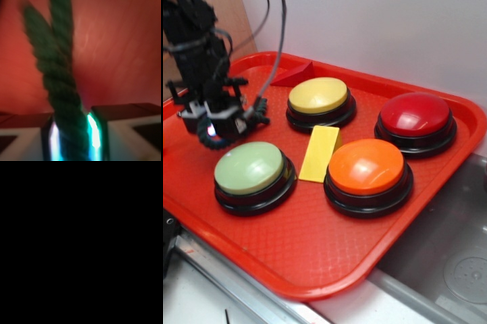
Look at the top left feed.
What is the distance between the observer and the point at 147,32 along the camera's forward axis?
81mm

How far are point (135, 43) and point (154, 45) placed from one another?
0.01m

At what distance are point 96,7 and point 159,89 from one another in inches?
3.11

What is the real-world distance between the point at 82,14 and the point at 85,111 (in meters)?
0.07

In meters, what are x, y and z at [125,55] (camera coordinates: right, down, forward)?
(0.034, -0.019, 0.083)

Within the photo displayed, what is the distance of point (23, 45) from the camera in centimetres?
8.1

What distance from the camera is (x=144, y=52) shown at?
83 millimetres

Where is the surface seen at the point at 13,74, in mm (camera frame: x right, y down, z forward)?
(-53, -5, 84)

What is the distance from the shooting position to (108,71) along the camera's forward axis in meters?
0.09

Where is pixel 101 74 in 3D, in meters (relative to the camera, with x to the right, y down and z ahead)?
(0.016, -0.004, 0.085)

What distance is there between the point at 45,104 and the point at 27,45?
0.05 m

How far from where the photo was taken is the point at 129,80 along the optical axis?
0.281 feet

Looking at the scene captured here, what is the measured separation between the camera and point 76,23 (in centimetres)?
7.9

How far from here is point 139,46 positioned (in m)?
0.08

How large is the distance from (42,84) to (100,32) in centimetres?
5.8

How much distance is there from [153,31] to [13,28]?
0.11m

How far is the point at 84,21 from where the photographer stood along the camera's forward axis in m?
0.08

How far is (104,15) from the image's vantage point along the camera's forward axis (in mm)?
80
